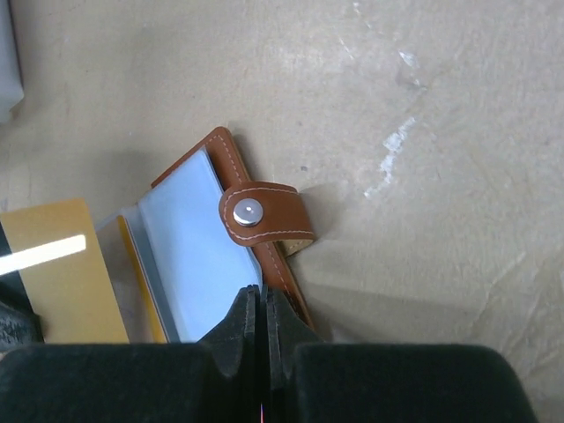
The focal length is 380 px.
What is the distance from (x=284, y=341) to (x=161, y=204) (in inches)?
4.76

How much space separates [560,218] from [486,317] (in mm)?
35

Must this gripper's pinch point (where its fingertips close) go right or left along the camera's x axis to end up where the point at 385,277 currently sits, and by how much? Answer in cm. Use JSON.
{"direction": "right", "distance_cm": 4.4}

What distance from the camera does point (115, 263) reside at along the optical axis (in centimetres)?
20.1

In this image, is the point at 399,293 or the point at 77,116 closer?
the point at 399,293

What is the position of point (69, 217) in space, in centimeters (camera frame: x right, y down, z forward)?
(-9.2, 0.2, 16.1)

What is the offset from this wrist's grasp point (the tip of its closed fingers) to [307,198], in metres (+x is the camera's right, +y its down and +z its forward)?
(0.017, -0.033, 0.004)

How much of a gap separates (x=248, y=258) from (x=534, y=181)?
0.101 meters

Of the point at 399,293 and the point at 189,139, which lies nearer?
the point at 399,293

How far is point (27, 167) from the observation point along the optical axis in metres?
0.290

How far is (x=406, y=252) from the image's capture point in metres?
0.131

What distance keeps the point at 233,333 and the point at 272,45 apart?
0.119m

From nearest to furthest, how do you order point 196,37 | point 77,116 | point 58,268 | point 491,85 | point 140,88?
1. point 491,85
2. point 58,268
3. point 196,37
4. point 140,88
5. point 77,116

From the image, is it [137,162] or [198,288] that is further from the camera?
[137,162]

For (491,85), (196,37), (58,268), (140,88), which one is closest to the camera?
(491,85)

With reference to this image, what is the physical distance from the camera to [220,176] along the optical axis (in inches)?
6.50

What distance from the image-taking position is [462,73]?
0.120 metres

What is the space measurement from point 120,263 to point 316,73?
138mm

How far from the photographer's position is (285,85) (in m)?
0.155

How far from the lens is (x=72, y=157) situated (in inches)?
9.85

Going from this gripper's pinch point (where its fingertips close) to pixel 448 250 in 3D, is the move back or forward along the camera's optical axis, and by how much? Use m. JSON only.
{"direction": "back", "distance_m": 0.024}

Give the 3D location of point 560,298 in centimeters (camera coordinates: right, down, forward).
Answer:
(7.8, 2.4, 10.8)

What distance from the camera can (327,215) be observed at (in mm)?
147

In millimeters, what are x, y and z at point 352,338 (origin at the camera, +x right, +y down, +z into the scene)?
(26, 48, 144)

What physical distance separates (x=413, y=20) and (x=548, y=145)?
5.7cm

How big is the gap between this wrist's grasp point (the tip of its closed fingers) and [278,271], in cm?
0.8

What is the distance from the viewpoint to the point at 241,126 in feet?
0.554
